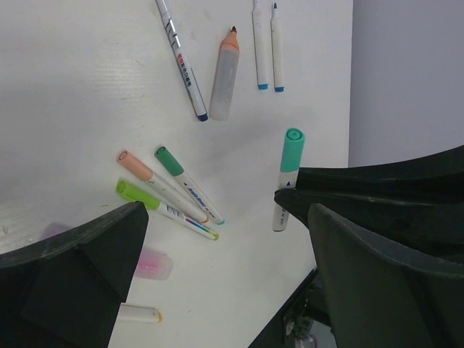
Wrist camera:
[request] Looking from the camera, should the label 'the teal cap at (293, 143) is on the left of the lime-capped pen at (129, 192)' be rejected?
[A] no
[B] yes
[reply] B
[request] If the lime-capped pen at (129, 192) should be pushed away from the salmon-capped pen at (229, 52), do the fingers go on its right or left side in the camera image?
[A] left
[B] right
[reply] B
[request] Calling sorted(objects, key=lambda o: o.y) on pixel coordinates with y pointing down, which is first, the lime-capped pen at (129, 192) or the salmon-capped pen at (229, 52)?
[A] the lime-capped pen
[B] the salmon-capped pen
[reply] B
